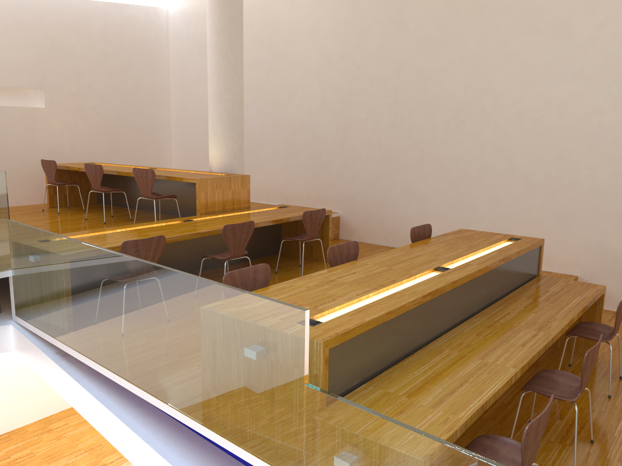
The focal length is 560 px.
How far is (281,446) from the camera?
8.09 ft

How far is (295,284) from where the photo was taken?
3266 mm

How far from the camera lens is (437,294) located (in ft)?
10.6

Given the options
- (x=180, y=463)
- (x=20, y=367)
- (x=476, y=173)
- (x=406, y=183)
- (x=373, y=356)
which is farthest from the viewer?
(x=20, y=367)

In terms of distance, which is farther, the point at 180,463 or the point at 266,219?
the point at 266,219

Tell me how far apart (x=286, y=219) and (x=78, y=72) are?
477 cm

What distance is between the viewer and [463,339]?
3.30m

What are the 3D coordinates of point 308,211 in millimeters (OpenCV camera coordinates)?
(-25, -214, 5672)

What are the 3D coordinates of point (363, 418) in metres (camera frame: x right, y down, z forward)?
(0.20, 0.70, 2.12)

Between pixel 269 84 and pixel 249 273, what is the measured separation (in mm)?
5659

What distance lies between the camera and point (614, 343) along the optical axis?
4.96 metres

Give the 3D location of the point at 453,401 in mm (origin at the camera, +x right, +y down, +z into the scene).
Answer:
(642, 761, 2535)

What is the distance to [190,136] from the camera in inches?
379

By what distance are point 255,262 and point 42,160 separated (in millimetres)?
3311

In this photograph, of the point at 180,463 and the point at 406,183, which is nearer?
the point at 180,463

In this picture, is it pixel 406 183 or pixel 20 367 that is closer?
pixel 406 183

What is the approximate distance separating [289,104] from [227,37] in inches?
72.9

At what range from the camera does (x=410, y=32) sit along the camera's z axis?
6894mm

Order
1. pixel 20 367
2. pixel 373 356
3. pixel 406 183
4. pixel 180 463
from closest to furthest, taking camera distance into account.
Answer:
pixel 373 356 → pixel 180 463 → pixel 406 183 → pixel 20 367

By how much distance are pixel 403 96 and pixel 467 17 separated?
3.81ft

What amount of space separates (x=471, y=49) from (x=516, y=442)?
16.5ft

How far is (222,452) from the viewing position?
3.16m

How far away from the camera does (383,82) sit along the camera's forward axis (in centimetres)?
721
